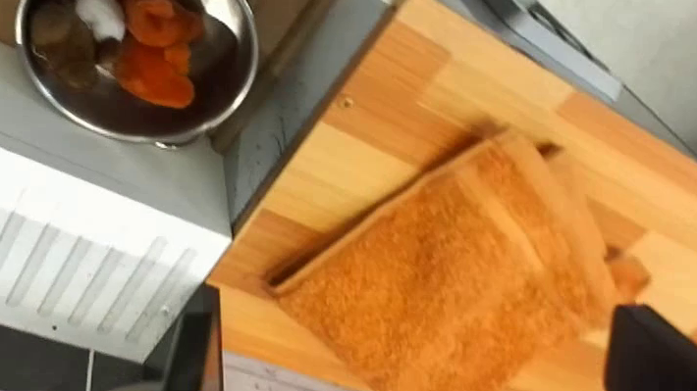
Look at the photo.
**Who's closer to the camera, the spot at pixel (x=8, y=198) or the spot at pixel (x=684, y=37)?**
spot at pixel (x=8, y=198)

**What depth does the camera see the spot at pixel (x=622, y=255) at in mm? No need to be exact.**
456

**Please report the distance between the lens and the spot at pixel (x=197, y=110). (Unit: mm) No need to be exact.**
394

